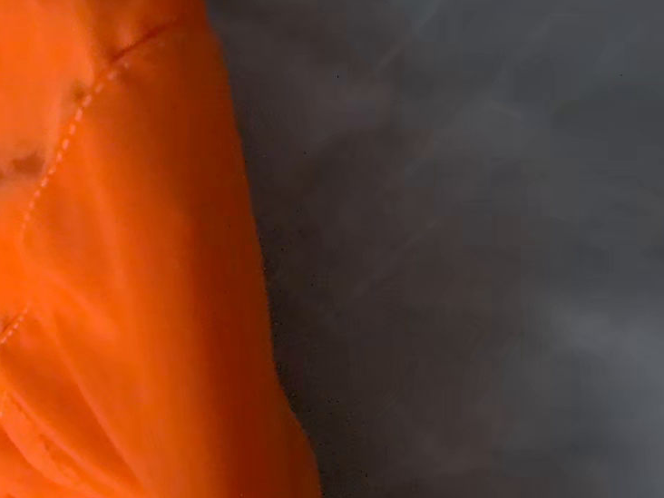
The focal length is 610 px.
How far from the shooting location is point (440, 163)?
141 millimetres

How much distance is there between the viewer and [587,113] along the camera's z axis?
126mm

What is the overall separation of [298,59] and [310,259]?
1.89 inches

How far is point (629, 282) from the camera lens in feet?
0.414

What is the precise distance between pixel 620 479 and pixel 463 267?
51 mm

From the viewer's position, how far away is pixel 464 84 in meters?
0.136

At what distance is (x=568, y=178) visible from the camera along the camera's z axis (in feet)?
0.424

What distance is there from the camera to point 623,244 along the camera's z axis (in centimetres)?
12.6

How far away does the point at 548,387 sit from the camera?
0.136 meters

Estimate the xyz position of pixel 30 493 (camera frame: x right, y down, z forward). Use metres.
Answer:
(-0.090, 0.069, 0.173)

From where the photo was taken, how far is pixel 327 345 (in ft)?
0.527

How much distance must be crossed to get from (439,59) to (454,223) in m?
0.034

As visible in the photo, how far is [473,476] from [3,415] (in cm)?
12.8

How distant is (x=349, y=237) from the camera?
0.504 feet

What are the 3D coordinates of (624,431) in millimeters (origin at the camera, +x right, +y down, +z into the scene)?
(58, 35, 130)

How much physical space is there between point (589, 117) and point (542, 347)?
4.5cm

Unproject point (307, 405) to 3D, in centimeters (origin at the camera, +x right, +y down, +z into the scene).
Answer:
(-0.7, 4.0, 16.6)
